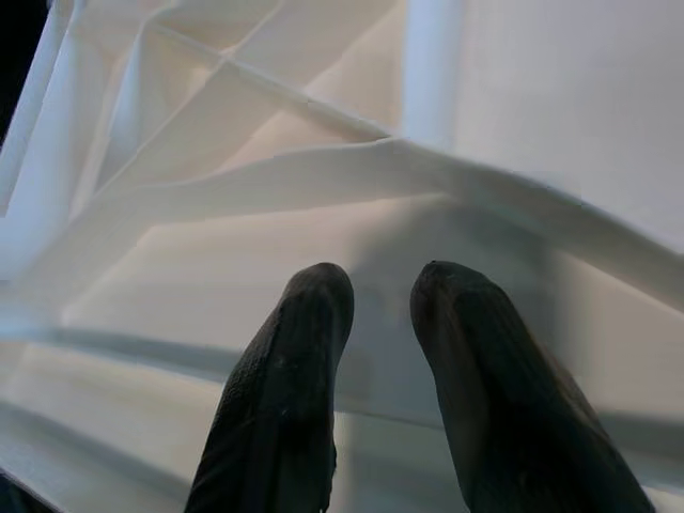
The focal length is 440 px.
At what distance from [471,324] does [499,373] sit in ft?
0.04

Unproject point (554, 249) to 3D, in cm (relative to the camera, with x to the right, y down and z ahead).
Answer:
(5.5, -0.1, 11.5)

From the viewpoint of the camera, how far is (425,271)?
0.10 m

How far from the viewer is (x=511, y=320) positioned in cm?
7.0

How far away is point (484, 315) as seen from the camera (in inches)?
2.78

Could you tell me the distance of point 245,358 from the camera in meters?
0.07

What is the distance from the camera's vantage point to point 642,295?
9.7 cm

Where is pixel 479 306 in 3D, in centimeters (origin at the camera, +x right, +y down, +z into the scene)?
(2.2, 0.9, 7.3)

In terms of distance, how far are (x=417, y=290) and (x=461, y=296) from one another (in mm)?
23

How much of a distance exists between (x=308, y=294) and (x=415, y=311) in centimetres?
2.9

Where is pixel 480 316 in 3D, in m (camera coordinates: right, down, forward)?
(0.022, 0.010, 0.071)

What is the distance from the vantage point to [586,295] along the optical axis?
0.359 ft

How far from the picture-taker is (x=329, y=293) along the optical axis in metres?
0.08

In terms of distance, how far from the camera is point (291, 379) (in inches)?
2.51

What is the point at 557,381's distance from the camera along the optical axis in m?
0.06
